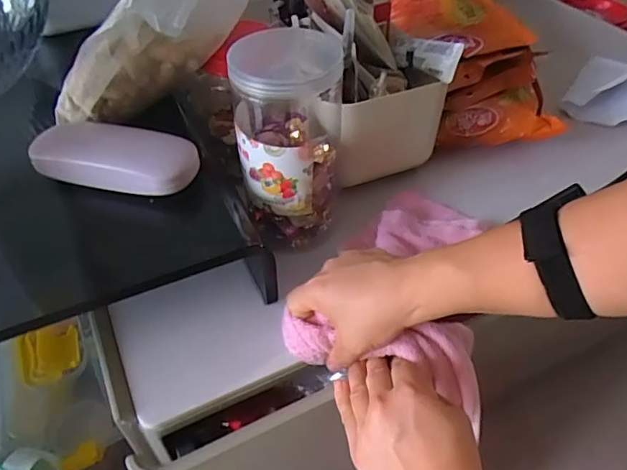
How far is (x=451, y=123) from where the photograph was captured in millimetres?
627

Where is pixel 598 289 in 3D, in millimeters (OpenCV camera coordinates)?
(171, 33, 316)

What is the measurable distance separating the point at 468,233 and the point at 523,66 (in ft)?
0.783

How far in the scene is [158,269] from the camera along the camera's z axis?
1.312 ft

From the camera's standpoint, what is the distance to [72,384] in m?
0.588

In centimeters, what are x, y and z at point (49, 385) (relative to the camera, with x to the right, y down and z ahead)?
(-30.1, 17.2, 58.0)

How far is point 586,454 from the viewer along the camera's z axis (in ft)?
2.350

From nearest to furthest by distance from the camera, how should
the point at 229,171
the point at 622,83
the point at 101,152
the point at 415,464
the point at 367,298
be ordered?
1. the point at 415,464
2. the point at 367,298
3. the point at 101,152
4. the point at 229,171
5. the point at 622,83

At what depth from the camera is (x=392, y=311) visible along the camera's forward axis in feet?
1.258

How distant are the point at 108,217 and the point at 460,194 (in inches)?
16.93

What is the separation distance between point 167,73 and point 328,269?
24.2 cm

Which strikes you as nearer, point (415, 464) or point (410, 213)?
point (415, 464)

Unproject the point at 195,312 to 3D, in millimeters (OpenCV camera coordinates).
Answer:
(-109, 71, 473)

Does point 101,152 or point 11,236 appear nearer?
point 101,152

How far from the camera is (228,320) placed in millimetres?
483

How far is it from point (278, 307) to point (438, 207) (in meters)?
0.210

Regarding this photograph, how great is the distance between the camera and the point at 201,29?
0.465 meters

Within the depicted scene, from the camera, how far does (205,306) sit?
1.558ft

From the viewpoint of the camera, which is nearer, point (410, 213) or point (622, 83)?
point (410, 213)

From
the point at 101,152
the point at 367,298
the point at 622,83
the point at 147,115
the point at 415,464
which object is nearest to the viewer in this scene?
the point at 415,464

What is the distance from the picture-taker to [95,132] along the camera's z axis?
1.548 ft

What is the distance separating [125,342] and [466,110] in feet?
1.522

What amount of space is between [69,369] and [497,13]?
692mm
